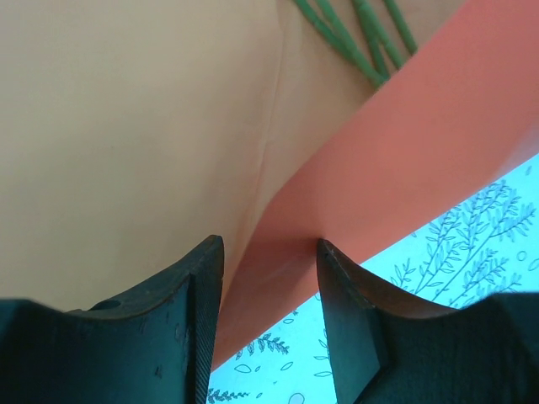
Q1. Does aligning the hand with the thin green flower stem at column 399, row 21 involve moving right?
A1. Yes.

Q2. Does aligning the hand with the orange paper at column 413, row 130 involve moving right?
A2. Yes.

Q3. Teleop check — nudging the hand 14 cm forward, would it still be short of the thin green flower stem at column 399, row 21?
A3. No.

